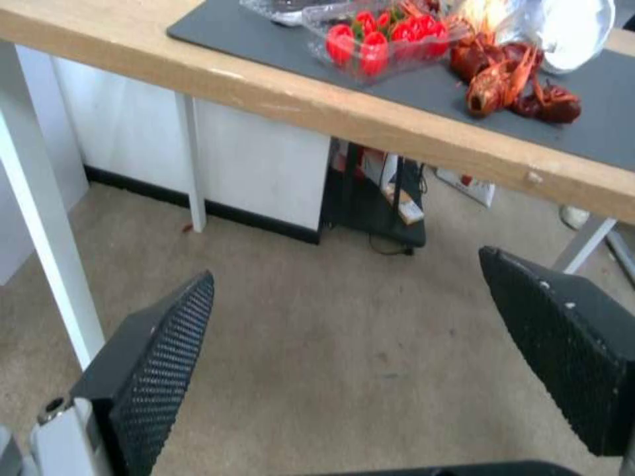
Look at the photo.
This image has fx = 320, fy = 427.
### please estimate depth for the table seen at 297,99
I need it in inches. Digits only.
11

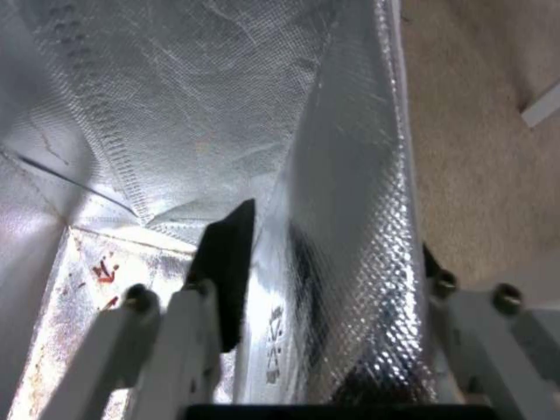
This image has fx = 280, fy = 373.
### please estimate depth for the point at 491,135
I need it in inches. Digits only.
19

